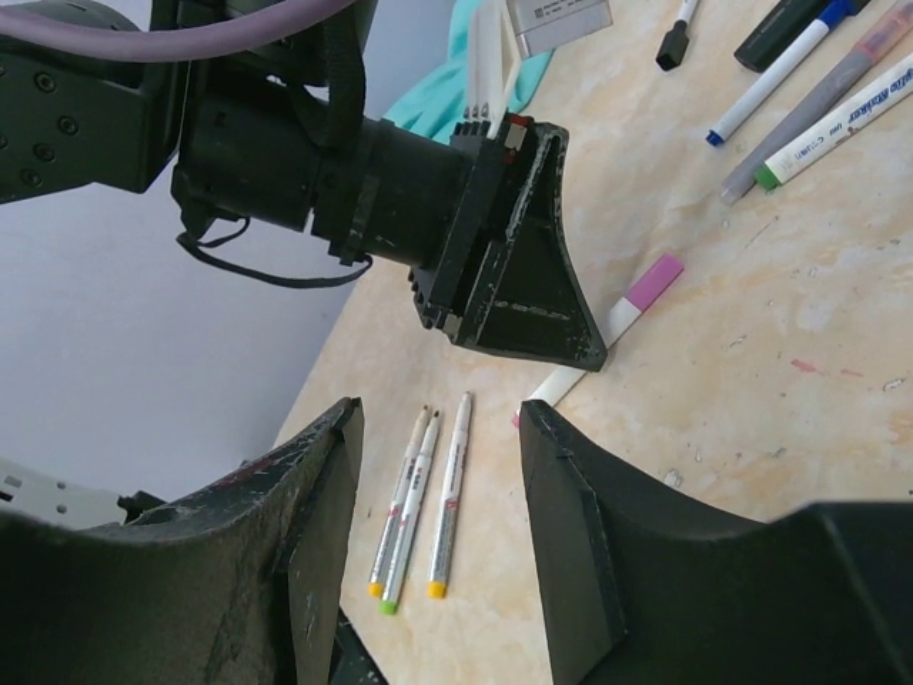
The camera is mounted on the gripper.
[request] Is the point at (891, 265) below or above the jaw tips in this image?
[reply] above
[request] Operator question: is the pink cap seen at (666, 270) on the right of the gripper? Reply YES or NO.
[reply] YES
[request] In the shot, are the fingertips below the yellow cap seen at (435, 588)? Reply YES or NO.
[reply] NO
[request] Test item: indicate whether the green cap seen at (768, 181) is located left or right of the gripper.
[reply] right
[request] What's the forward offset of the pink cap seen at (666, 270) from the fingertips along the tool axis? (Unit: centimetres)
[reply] 13
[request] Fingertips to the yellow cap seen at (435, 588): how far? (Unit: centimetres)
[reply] 19
